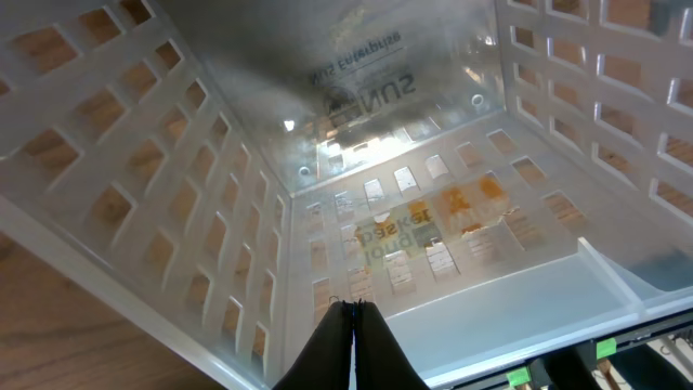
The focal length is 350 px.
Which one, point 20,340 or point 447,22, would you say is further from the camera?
point 20,340

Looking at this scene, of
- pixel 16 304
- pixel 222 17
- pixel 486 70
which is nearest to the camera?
pixel 222 17

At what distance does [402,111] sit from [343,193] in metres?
0.047

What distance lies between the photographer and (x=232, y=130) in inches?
5.79

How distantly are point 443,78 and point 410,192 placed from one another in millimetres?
52

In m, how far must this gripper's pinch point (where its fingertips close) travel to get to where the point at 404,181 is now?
0.085

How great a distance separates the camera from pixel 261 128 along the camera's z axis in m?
0.157

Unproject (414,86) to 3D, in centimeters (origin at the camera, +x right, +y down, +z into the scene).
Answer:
(2.8, -4.8, 15.3)

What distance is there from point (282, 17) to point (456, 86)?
7.8cm

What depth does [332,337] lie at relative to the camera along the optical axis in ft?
0.239

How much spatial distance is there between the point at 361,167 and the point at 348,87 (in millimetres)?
40

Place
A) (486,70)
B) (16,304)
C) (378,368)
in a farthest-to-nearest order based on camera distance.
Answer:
(16,304), (486,70), (378,368)

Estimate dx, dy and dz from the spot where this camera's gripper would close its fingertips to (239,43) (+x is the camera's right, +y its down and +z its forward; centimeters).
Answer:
(-4.1, -9.2, 3.9)

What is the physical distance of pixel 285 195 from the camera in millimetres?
175

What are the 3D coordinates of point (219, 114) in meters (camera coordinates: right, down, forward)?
(-0.052, -0.033, 0.142)

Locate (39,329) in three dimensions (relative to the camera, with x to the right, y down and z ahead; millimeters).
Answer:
(-173, 75, 194)

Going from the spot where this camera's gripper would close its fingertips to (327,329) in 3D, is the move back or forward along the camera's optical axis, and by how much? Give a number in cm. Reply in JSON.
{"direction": "back", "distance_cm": 1.9}

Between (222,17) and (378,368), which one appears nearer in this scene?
(378,368)

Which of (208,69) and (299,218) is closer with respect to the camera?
(208,69)

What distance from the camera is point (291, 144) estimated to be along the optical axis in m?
0.164

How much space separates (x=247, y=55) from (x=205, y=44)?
0.016 m

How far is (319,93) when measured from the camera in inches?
5.93

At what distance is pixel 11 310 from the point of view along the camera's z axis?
0.183 metres

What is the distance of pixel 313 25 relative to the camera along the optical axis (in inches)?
5.25

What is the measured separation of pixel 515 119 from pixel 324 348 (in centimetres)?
13.9

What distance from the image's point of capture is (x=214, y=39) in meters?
0.132

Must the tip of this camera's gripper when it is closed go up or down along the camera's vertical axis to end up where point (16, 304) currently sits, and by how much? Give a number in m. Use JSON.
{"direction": "down", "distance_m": 0.023}
